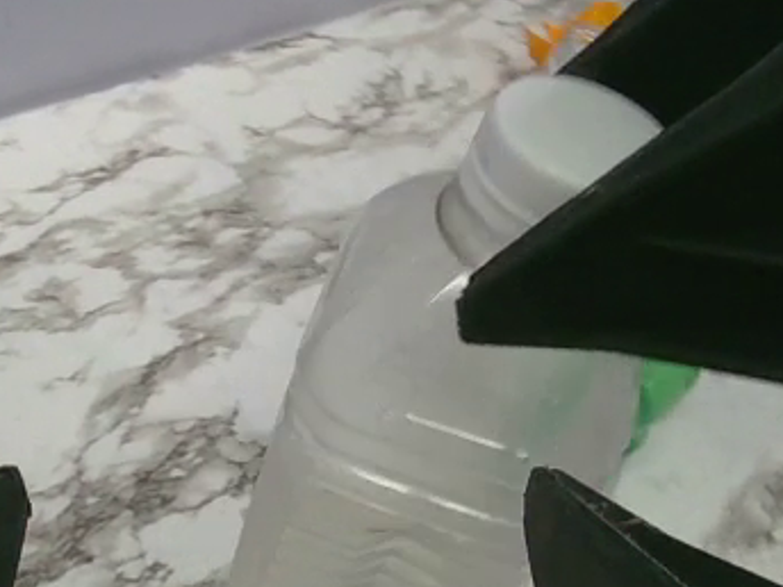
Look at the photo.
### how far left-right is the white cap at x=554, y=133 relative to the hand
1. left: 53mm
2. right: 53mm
2. right: 53mm

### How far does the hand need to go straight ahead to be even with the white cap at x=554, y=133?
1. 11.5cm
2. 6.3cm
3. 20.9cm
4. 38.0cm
2. 6.3cm

